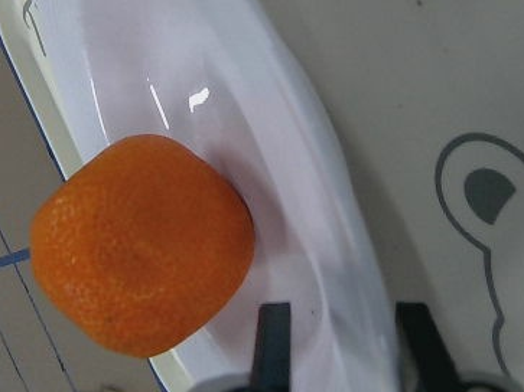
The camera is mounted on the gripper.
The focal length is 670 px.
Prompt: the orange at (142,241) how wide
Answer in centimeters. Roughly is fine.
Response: Approx. 6 centimeters

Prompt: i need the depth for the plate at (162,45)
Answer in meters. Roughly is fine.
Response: Approx. 0.23 meters

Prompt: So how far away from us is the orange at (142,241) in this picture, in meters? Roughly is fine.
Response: Approx. 0.20 meters

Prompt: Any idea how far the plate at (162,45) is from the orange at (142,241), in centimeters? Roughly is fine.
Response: Approx. 7 centimeters

